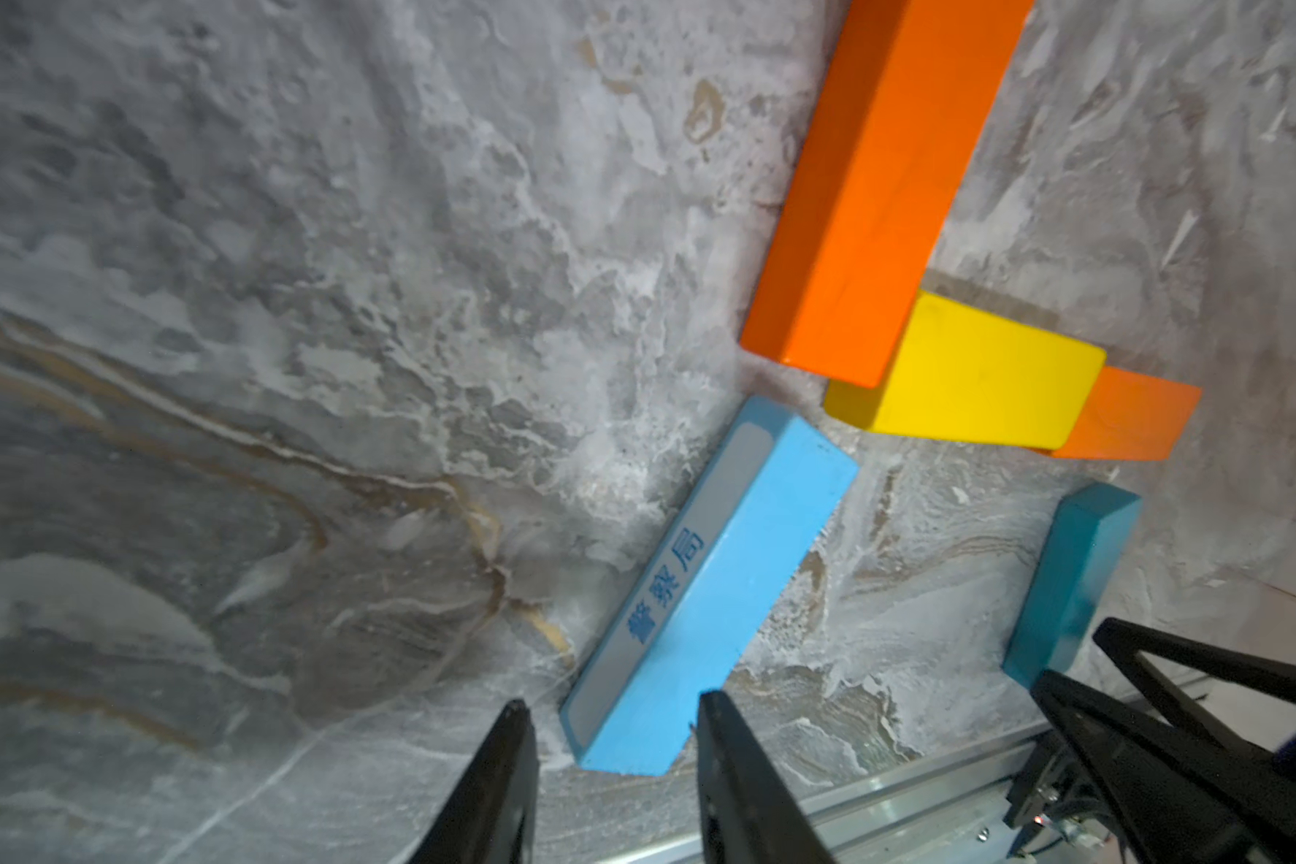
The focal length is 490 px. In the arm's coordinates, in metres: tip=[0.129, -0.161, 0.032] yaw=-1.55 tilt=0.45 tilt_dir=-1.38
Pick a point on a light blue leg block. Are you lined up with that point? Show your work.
Light blue leg block: at (777, 478)
Going straight down, the gripper lands at: (576, 636)
Error right in the picture ≈ 0.040 m
Error up in the picture ≈ 0.036 m
Picture right, in the arm's axes = (cos(yaw), sin(yaw)) = (cos(-1.55), sin(-1.55)) = (0.021, -1.000)
Picture up, in the arm's axes = (-sin(yaw), cos(yaw)) = (1.000, 0.021)
Move = error right × picture right + error up × picture up = 0.040 × (0.021, -1.000) + 0.036 × (1.000, 0.021) = (0.037, -0.039) m
Goal = tip + move = (0.129, -0.161) + (0.037, -0.039) = (0.166, -0.200) m
Length of the move = √(0.037² + (-0.039)²) = 0.054 m
Lined up (within 0.02 m)? 0.054 ≥ 0.02, so no
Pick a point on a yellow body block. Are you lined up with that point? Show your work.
Yellow body block: at (987, 381)
Going straight down, the gripper lands at: (576, 636)
Error right in the picture ≈ 0.103 m
Error up in the picture ≈ 0.048 m
Picture right, in the arm's axes = (cos(yaw), sin(yaw)) = (cos(-1.55), sin(-1.55)) = (0.021, -1.000)
Picture up, in the arm's axes = (-sin(yaw), cos(yaw)) = (1.000, 0.021)
Move = error right × picture right + error up × picture up = 0.103 × (0.021, -1.000) + 0.048 × (1.000, 0.021) = (0.050, -0.102) m
Goal = tip + move = (0.129, -0.161) + (0.050, -0.102) = (0.179, -0.263) m
Length of the move = √(0.050² + (-0.102)²) = 0.114 m
Lined up (within 0.02 m)? 0.114 ≥ 0.02, so no
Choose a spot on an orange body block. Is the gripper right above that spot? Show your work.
Orange body block: at (923, 50)
Going straight down, the gripper lands at: (576, 636)
Error right in the picture ≈ 0.059 m
Error up in the picture ≈ 0.107 m
Picture right, in the arm's axes = (cos(yaw), sin(yaw)) = (cos(-1.55), sin(-1.55)) = (0.021, -1.000)
Picture up, in the arm's axes = (-sin(yaw), cos(yaw)) = (1.000, 0.021)
Move = error right × picture right + error up × picture up = 0.059 × (0.021, -1.000) + 0.107 × (1.000, 0.021) = (0.108, -0.057) m
Goal = tip + move = (0.129, -0.161) + (0.108, -0.057) = (0.237, -0.218) m
Length of the move = √(0.108² + (-0.057)²) = 0.122 m
Lined up (within 0.02 m)? 0.122 ≥ 0.02, so no
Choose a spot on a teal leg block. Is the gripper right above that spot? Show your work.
Teal leg block: at (1094, 518)
Going straight down, the gripper lands at: (576, 636)
Error right in the picture ≈ 0.205 m
Error up in the picture ≈ -0.017 m (as if seen from straight overhead; perspective puts the point's pixel above the landing spot)
Picture right, in the arm's axes = (cos(yaw), sin(yaw)) = (cos(-1.55), sin(-1.55)) = (0.021, -1.000)
Picture up, in the arm's axes = (-sin(yaw), cos(yaw)) = (1.000, 0.021)
Move = error right × picture right + error up × picture up = 0.205 × (0.021, -1.000) + (-0.017) × (1.000, 0.021) = (-0.013, -0.205) m
Goal = tip + move = (0.129, -0.161) + (-0.013, -0.205) = (0.116, -0.366) m
Length of the move = √((-0.013)² + (-0.205)²) = 0.205 m
Lined up (within 0.02 m)? 0.205 ≥ 0.02, so no
